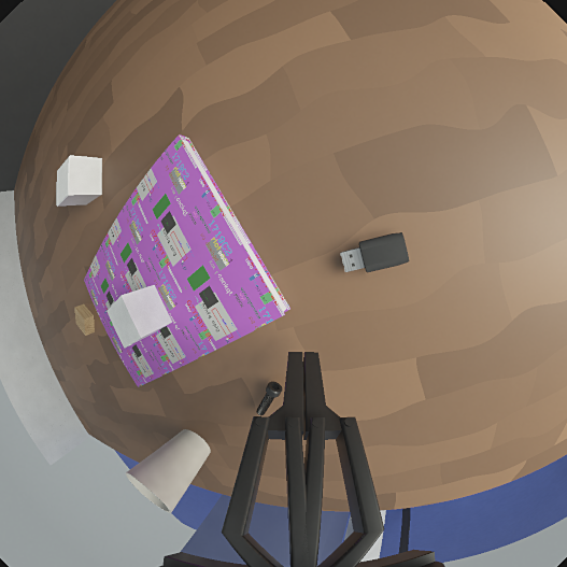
* **the cup near (170,469) observed depth:** 18.3 cm.
* **the book near (182,267) depth (from camera):** 17.3 cm.
* **depth of the block near (138,315):** 16.3 cm.
* **camera depth of the bolt near (270,394):** 17.1 cm.
* **nearer the camera, the spot at (463,155) or the cube near (79,181):** The spot at (463,155).
